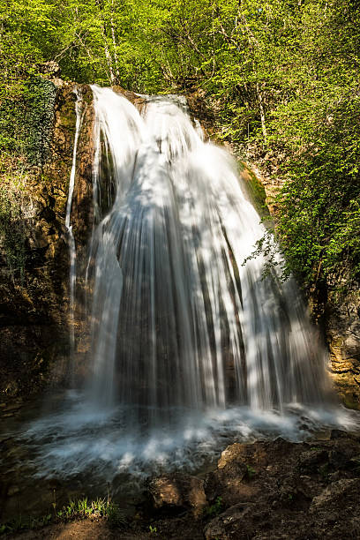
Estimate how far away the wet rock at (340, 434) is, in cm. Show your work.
Opposite edges: (330, 435), (348, 434)
Real size ≈ 26.0 cm
Apparent size = sqrt((348 - 330)^2 + (435 - 434)^2) = 18 px
Focal length ≈ 310 px
Depth = focal length * real size / apparent size = 310 * 26.0 / 18 = 447.8 cm
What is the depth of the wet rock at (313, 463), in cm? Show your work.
Opposite edges: (298, 461), (328, 461)
Real size ≈ 34.4 cm
Apparent size = 328 - 298 = 30 px
Depth = focal length * real size / apparent size = 310 * 34.4 / 30 = 355.5 cm
